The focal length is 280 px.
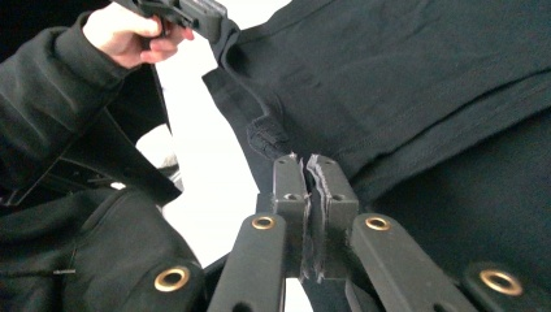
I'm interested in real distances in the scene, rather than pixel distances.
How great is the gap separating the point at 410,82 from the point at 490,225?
11.1 centimetres

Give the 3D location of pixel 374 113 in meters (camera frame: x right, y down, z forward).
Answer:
(0.072, -0.031, 0.204)

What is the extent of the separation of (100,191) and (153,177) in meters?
0.128

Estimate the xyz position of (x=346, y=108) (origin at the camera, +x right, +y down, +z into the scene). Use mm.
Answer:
(55, -37, 219)

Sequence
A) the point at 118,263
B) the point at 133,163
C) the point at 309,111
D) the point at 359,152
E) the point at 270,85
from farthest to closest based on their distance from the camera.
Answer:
the point at 133,163 → the point at 118,263 → the point at 270,85 → the point at 309,111 → the point at 359,152

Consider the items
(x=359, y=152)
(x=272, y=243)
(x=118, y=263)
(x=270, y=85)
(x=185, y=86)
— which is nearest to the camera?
(x=272, y=243)

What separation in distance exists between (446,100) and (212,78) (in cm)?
25.4

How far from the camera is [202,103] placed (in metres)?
0.337

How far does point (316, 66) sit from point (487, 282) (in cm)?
23.8

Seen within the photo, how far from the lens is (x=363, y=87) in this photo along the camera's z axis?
0.734 ft

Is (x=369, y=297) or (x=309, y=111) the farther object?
(x=309, y=111)

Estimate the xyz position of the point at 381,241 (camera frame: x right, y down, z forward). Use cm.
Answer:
(2.3, 1.9, 6.1)

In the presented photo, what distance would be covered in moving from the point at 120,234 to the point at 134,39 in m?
0.234

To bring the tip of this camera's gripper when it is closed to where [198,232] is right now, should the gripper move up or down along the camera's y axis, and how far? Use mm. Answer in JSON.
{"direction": "down", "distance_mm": 58}

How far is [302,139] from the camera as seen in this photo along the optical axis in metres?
0.216

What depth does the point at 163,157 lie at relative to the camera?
1.501 m

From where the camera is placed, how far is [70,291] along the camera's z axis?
312 millimetres

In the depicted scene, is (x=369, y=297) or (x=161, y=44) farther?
(x=161, y=44)

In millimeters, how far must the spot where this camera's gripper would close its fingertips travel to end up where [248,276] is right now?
64

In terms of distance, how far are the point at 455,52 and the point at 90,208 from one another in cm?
46.1

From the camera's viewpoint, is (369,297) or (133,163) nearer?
(369,297)

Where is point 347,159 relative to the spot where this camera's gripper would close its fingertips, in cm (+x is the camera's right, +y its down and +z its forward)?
(4.0, -0.4, 7.7)

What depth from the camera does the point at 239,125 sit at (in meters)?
0.275

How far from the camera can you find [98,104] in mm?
370

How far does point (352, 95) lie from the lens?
224 mm

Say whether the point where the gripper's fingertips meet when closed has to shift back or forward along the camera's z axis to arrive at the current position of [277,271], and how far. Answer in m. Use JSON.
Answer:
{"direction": "back", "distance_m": 0.059}

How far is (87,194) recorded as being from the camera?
1.346 feet
